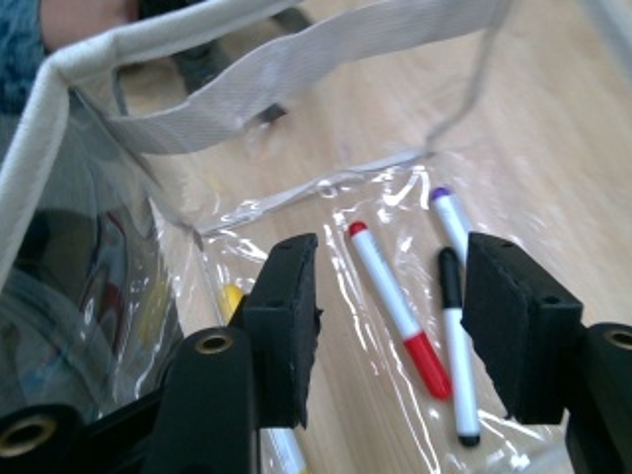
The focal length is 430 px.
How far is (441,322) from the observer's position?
302mm

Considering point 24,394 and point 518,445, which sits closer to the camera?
point 518,445

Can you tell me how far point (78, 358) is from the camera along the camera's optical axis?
1.083 ft

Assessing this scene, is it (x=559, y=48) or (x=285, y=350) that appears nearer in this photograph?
(x=285, y=350)

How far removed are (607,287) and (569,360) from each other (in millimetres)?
304

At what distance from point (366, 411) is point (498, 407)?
0.091 m

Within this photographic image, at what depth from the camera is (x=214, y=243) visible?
0.320 m

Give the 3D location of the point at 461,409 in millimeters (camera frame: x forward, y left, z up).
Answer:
(275, -96, -114)

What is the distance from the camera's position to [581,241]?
0.323 meters

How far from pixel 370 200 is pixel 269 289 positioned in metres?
0.260

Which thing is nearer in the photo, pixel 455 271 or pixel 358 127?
pixel 455 271

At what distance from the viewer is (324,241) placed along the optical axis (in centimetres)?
32.1

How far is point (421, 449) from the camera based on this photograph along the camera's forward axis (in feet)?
0.904

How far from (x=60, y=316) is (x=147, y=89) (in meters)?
0.191

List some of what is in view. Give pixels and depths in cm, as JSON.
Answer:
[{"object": "black-capped marker", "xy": [453, 344], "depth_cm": 29.0}, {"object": "red-capped marker", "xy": [395, 309], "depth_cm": 29.2}]

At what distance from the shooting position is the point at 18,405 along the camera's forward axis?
29.2 centimetres

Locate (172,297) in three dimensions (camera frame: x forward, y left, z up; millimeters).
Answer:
(310, 99, -42)

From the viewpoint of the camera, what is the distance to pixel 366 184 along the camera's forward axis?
0.336m
